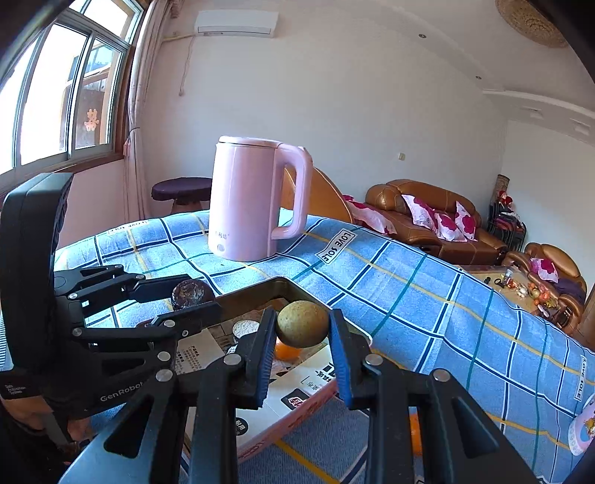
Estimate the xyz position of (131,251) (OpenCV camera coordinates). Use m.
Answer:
(-0.314, -0.008, 0.343)

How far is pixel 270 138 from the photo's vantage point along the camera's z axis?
2.006m

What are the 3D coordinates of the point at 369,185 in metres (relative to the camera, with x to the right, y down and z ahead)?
(0.795, -0.810, 2.465)

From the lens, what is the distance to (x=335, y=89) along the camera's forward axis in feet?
6.182

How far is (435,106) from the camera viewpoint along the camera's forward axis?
2.122m

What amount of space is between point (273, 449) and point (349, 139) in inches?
99.83

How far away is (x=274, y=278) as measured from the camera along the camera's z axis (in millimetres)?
291

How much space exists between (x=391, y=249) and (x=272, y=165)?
0.266 m

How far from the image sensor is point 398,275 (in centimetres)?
37.4

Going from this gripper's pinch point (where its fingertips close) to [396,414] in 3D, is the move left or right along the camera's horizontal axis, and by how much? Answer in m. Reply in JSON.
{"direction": "right", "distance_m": 0.027}

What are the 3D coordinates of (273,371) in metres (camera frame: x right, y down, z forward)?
(-0.028, 0.119, 0.215)

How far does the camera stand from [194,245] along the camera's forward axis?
0.419m

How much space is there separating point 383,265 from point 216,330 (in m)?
0.298

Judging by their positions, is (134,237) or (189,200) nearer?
(134,237)

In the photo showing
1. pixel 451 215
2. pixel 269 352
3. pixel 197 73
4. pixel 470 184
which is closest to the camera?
pixel 269 352

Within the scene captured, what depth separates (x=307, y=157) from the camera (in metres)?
0.340

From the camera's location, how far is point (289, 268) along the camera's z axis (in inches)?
15.59

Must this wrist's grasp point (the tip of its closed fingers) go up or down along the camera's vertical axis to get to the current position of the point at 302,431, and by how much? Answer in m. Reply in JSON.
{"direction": "down", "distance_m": 0.118}

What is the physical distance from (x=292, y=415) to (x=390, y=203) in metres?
2.371

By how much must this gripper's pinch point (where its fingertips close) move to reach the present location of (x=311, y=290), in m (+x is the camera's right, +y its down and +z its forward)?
(0.017, 0.016, 0.222)

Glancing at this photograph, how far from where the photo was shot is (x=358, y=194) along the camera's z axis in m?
2.489

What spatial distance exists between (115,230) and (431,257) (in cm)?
63.5

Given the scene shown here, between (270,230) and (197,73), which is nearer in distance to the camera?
(270,230)

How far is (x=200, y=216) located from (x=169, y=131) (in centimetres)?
194.9

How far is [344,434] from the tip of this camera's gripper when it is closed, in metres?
0.132

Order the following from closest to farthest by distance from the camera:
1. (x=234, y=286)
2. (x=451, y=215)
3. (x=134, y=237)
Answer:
(x=234, y=286), (x=134, y=237), (x=451, y=215)
